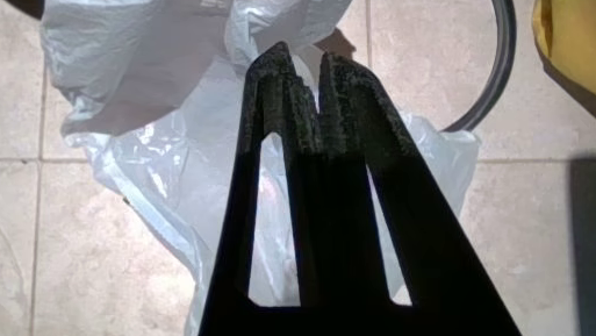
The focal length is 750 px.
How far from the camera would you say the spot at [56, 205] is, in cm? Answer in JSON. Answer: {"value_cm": 67.4}
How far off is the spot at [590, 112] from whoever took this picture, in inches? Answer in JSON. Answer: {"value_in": 27.6}
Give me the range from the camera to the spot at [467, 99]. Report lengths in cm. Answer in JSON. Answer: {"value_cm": 69.6}
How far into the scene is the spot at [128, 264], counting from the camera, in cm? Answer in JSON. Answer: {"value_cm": 67.2}
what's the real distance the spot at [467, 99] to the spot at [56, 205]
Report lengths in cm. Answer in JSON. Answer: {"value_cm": 38.7}
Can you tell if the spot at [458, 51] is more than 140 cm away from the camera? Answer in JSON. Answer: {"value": false}
